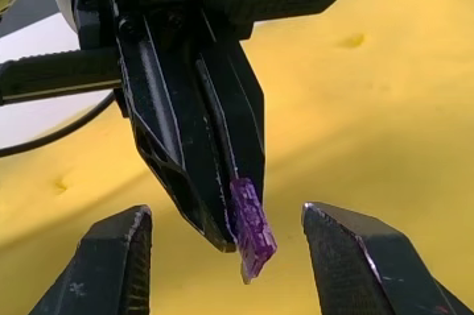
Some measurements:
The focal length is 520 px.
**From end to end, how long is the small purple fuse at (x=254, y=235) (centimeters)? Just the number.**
2.0

